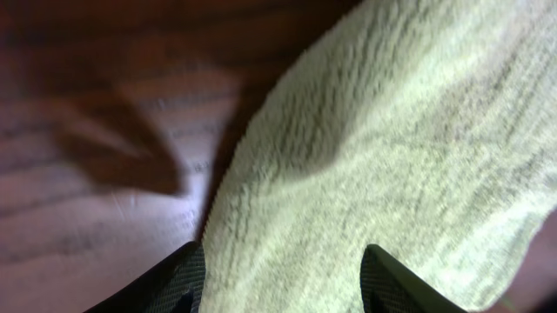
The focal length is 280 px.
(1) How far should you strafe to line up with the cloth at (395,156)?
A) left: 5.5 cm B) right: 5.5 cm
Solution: B
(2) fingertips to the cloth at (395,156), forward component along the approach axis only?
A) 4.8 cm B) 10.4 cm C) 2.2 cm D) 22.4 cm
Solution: A
